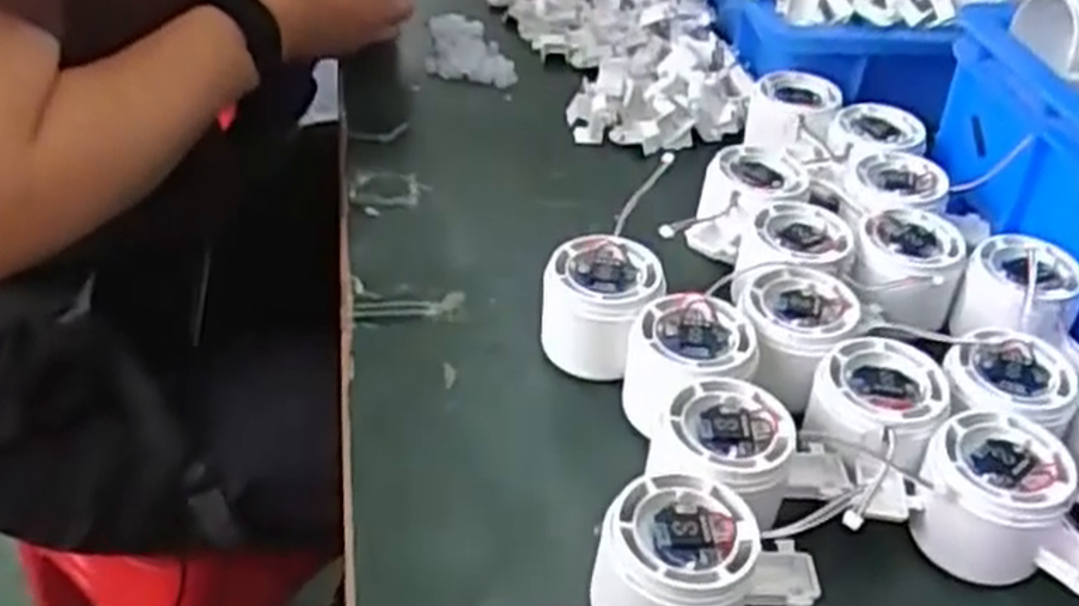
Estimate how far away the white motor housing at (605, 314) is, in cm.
51.5
